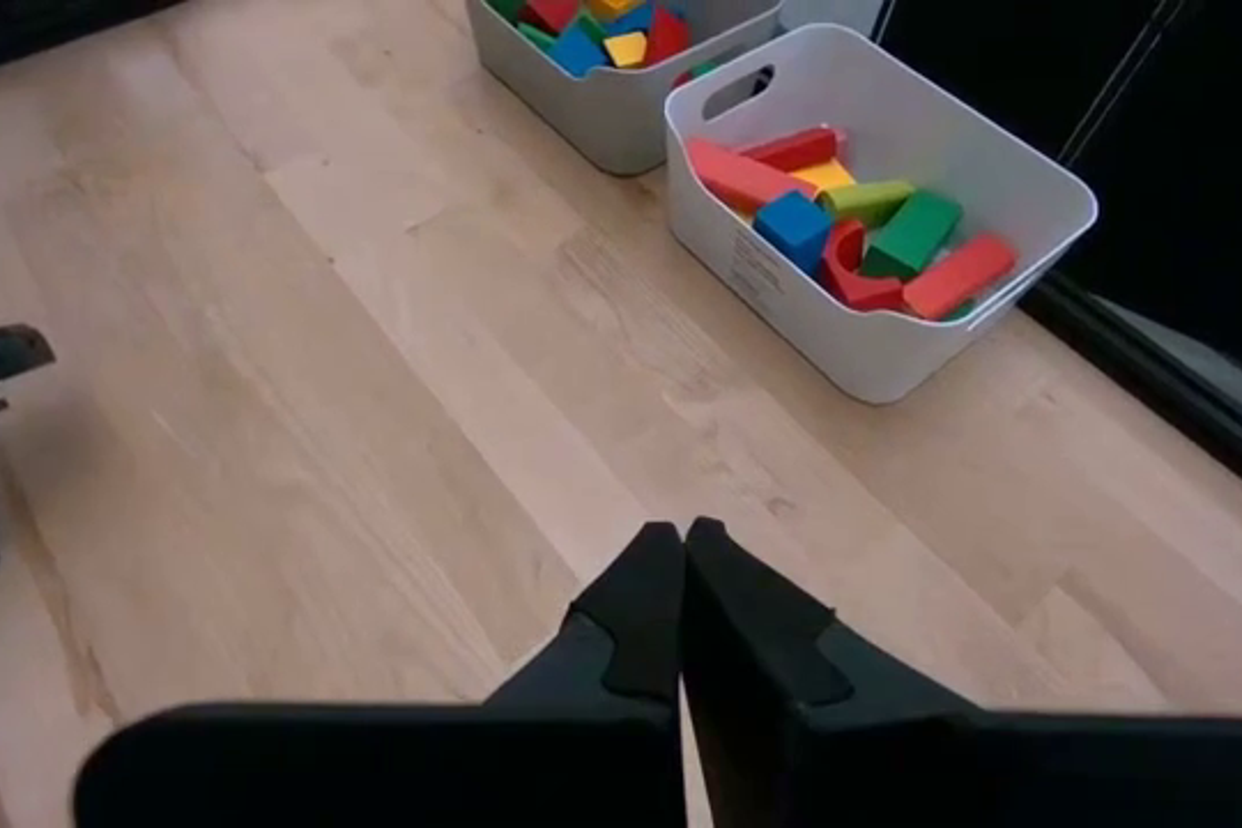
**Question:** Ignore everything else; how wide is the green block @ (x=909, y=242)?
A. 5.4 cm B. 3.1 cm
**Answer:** B

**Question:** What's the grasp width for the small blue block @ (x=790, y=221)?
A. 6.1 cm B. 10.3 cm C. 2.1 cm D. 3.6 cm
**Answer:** D

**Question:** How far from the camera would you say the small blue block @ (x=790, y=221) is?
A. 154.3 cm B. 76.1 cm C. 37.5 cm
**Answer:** C

